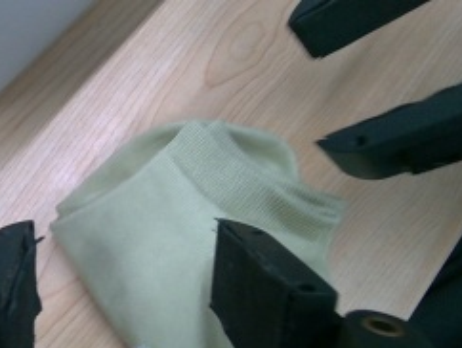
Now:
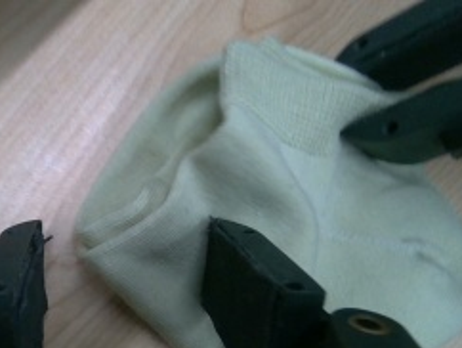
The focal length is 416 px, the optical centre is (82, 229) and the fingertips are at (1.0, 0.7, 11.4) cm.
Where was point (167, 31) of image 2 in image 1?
[153, 88]
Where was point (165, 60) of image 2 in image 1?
[151, 109]
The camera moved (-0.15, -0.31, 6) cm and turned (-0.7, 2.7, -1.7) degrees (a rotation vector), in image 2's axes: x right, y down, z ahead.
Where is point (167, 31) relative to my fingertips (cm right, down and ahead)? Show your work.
Same point in image 1: (153, 88)
Lens distortion: small
Corrected for the turn = (153, 88) rotated by (0.7, -2.7, 1.7) degrees = (137, 85)
Disparity in y = 85 - 31 = 54 px
Pixels from centre = 85 - 229 = -144 px
Depth = (focal length * move down - pixels from centre * move ahead) / disparity = (416 * (-0.31) - (-144) * 6) / 54 = (-128.96 - (-864)) / 54 = 735.04 / 54 = 13.6 cm
Right of the camera = (x - centre x) * depth / focal length = (167 - 82) * 13.6 / 416 = 2.8 cm
Down from the camera = (y - centre y) * depth / focal length = (31 - 229) * 13.6 / 416 = -6.5 cm
Offset = (right, down, depth) - fingertips = (2.8, -6.5, 13.6) - (1.0, 0.7, 11.4) = (1.8, -7.2, 2.2) cm
Is that point where the fingertips would close? no
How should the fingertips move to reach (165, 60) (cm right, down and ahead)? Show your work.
Same point in image 1: (151, 109)
Lens distortion: small
Corrected for the turn = (151, 109) rotated by (0.7, -2.7, 1.7) degrees = (135, 106)
Disparity in y = 106 - 60 = 46 px
Pixels from centre = 106 - 229 = -123 px
Depth = (focal length * move down - pixels from centre * move ahead) / disparity = (416 * (-0.31) - (-123) * 6) / 46 = (-128.96 - (-738)) / 46 = 609.04 / 46 = 13.2 cm
Right of the camera = (x - centre x) * depth / focal length = (165 - 82) * 13.2 / 416 = 2.6 cm
Down from the camera = (y - centre y) * depth / focal length = (60 - 229) * 13.2 / 416 = -5.4 cm
Offset = (right, down, depth) - fingertips = (2.6, -5.4, 13.2) - (1.0, 0.7, 11.4) = (1.6, -6.1, 1.8) cm
Is that point where the fingertips would close? no
